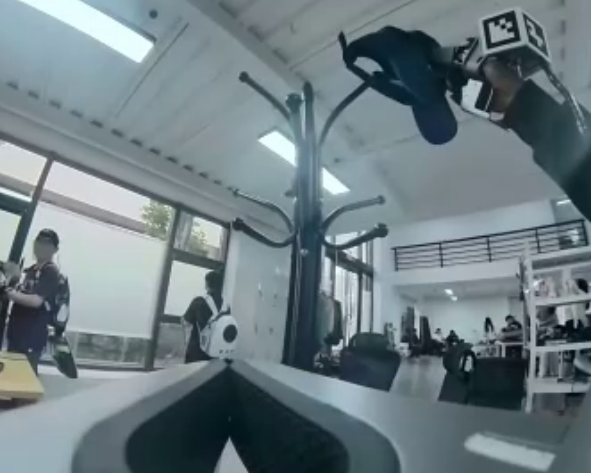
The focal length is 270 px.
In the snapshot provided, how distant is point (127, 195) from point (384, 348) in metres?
3.103

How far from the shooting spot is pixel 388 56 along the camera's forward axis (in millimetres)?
440

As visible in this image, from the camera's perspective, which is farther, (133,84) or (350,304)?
(350,304)

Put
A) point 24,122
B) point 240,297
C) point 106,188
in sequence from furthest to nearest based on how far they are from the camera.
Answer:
point 240,297 > point 106,188 > point 24,122

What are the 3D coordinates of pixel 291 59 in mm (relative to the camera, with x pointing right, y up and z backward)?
(23, 1226, -1701)

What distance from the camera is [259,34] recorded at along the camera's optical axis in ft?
4.904

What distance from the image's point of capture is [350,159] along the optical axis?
262.6cm

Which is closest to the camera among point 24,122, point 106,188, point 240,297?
point 24,122

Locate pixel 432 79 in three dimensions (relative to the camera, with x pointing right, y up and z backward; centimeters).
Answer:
(24.4, 26.1, -41.8)

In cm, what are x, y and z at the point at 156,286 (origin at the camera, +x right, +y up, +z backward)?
(-167.7, -62.9, -296.3)

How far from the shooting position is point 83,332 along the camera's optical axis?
7.218 ft

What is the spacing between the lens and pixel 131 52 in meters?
1.149

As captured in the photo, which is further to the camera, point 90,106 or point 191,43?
point 90,106

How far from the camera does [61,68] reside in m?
1.443

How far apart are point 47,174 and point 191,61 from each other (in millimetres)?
1961

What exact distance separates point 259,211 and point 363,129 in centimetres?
215.6

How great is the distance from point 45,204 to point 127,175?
97.5cm

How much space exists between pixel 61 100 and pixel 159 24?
1417mm

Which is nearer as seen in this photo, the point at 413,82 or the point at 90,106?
the point at 413,82

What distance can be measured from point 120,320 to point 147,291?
18.47 inches

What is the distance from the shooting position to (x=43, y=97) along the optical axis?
5.462 feet

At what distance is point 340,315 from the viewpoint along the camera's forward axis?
474.0 centimetres

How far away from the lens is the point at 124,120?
216.9cm
